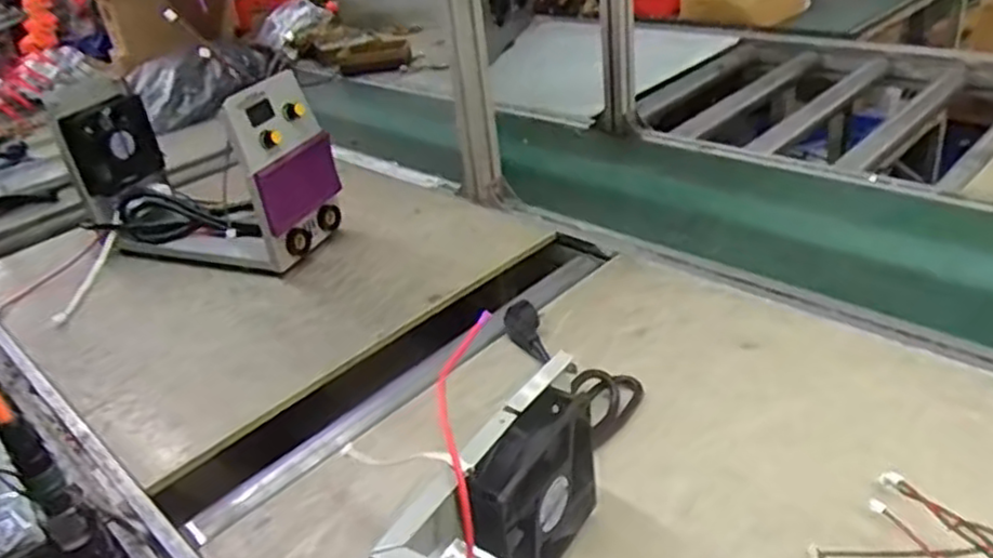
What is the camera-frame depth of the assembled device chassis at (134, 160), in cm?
103.7
